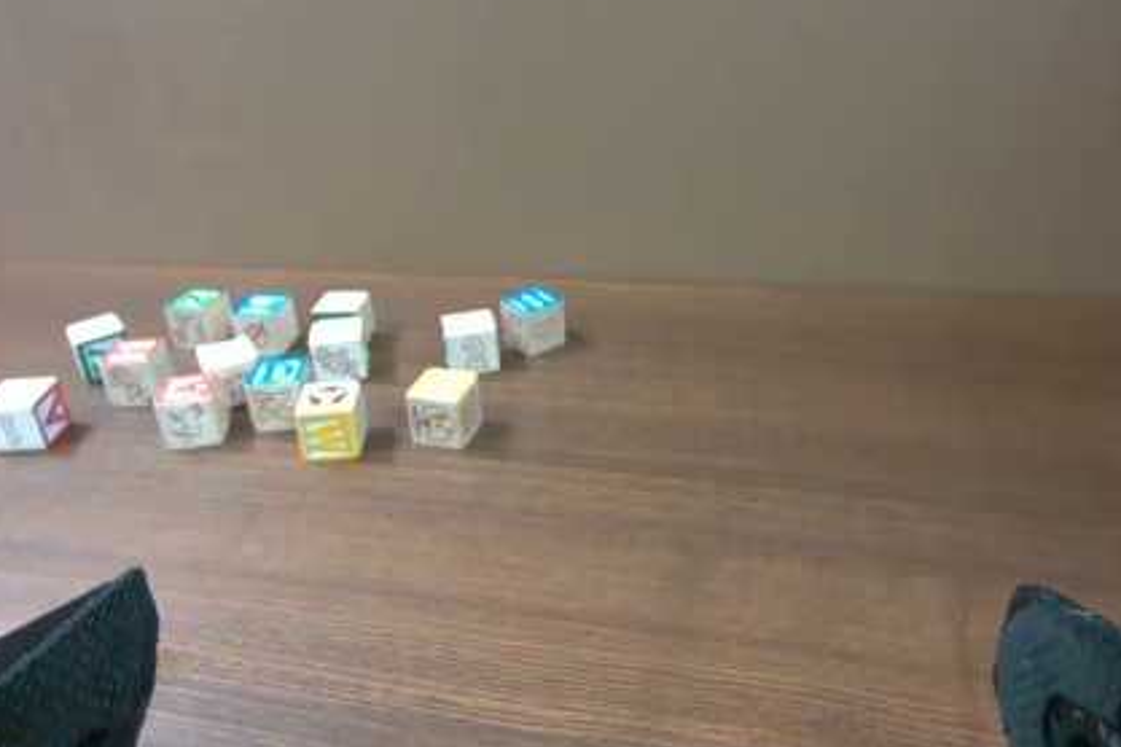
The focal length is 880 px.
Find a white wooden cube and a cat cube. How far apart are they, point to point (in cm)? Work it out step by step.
White wooden cube: pixel (194, 412), depth ≈ 46.3 cm
Cat cube: pixel (22, 412), depth ≈ 46.1 cm
Offset in the image plane ≈ 9.2 cm
Depth offset = 46.3 − 46.1 = 0.2 cm
Total distance = √(offset in the image plane² + depth offset²) = √(9.2² + 0.2²) = 9.2 cm
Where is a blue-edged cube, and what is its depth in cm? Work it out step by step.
Position in the image: (536, 323)
Edges: (529, 288), (536, 352)
Size in pixels = √((536 − 529)² + (352 − 288)²) = 64 px
Physical size ≈ 4.0 cm
Distance from the camera = focal length × physical size ÷ size in pixels = 880 × 4.0 ÷ 64 = 55.0 cm
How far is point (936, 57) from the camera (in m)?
0.541
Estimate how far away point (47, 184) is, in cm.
71.5
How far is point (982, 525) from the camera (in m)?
0.381
